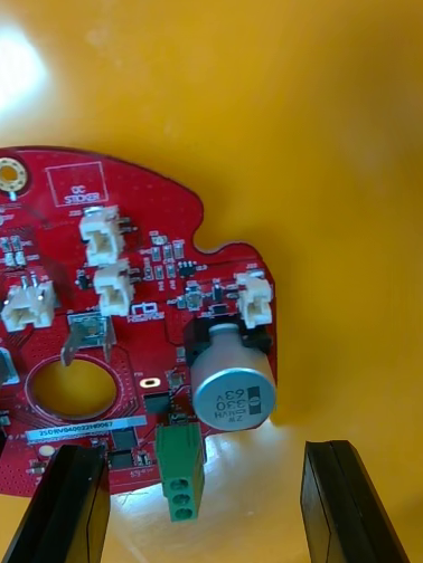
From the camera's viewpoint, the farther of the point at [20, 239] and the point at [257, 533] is the point at [257, 533].
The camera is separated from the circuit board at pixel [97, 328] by 9.1 centimeters.
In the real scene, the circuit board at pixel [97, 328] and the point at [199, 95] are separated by 5.2 centimeters, point to point.
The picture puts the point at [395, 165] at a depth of 9.6 centimeters.
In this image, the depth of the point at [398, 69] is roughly 8.9 centimeters.
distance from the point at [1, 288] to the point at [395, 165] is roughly 8.7 centimeters
